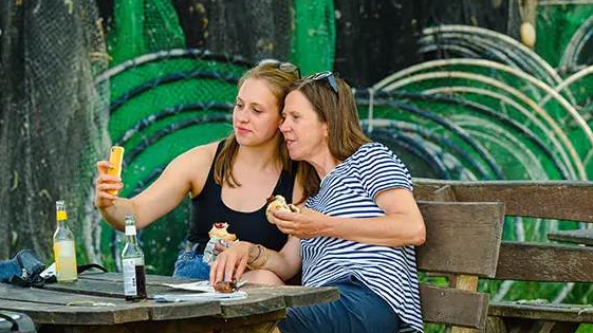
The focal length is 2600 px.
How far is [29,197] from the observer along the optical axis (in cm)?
1435

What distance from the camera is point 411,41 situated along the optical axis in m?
15.4

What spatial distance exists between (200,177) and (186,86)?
14.1ft

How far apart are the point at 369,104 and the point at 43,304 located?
24.8 feet

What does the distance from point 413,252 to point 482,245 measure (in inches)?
19.4

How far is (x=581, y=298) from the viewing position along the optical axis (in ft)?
50.4

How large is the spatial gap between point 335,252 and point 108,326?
1807 millimetres

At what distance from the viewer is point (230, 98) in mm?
14828

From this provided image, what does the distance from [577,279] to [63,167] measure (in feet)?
15.8

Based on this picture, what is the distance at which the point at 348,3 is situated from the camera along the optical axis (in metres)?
15.3

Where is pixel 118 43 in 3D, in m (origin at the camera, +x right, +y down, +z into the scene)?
(-0.99, -0.68, 14.44)

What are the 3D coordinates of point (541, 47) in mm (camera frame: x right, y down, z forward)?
(1469, -715, 15561)

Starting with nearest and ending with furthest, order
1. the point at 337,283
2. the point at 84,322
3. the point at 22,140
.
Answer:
the point at 84,322 → the point at 337,283 → the point at 22,140

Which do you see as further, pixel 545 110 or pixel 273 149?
pixel 545 110

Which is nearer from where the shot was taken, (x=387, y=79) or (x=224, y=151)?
(x=224, y=151)

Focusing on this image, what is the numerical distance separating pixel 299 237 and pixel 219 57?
223 inches

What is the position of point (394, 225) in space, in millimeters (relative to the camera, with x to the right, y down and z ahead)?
(346, 208, 9133)

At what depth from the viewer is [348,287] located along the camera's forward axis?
910cm

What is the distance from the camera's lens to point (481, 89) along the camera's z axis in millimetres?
15466

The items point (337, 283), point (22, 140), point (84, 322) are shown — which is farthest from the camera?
point (22, 140)

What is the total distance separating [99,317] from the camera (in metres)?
7.14

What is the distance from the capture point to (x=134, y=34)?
14.5 metres

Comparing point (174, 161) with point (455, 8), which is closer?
point (174, 161)
